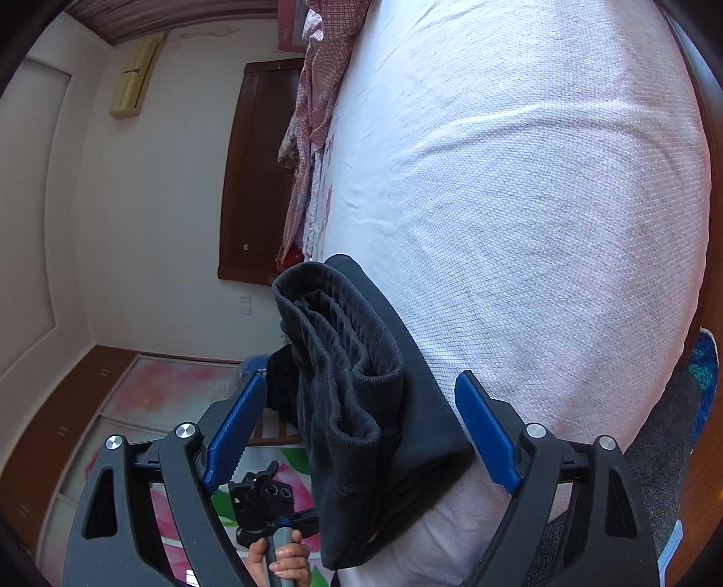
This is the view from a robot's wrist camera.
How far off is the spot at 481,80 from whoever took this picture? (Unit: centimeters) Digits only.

9.3

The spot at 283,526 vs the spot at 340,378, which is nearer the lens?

spot at 340,378

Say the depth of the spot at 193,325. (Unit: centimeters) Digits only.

207.9

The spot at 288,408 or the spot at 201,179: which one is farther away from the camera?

spot at 201,179

